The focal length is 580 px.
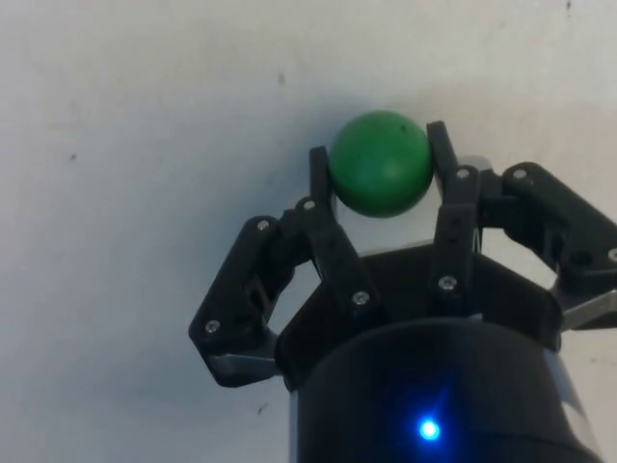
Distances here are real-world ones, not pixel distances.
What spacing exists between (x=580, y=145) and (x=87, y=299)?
0.289 meters

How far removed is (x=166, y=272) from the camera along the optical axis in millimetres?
345

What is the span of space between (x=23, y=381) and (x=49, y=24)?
25.7 centimetres

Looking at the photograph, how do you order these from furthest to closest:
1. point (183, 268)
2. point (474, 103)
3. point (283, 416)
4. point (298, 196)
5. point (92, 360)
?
point (283, 416) > point (92, 360) > point (183, 268) > point (298, 196) > point (474, 103)

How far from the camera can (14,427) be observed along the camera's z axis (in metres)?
0.442

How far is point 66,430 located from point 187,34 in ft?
1.058

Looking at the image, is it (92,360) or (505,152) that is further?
(92,360)

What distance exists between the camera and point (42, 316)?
36.9cm

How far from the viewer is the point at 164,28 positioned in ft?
0.848

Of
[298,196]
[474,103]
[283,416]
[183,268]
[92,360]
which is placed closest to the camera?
[474,103]

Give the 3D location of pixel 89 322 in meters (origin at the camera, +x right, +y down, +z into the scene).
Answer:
(-0.139, 0.051, 0.372)

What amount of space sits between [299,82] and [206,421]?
270 millimetres

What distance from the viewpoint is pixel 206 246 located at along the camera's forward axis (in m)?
0.333

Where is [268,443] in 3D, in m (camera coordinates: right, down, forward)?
(-0.032, 0.153, 0.449)

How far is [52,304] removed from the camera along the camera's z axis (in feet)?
1.188

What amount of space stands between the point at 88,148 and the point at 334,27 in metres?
0.136

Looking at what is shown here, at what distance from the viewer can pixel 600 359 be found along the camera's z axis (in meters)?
0.383

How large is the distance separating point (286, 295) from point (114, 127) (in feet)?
0.453

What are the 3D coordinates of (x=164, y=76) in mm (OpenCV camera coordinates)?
(-67, -76, 272)

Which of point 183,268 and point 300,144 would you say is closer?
point 300,144

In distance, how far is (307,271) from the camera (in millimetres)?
344

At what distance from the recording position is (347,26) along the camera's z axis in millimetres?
257

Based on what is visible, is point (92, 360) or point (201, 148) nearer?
point (201, 148)
